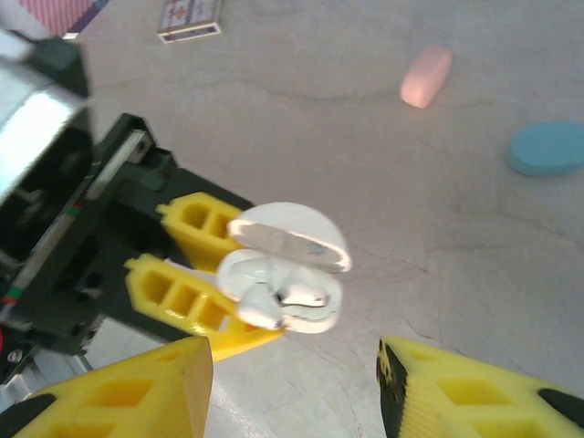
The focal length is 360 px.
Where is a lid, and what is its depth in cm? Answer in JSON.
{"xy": [288, 230], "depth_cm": 12.7}
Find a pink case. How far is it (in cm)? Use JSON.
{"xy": [426, 75], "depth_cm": 32.5}
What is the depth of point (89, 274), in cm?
12.7
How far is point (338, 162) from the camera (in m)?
0.36
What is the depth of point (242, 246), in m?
0.14
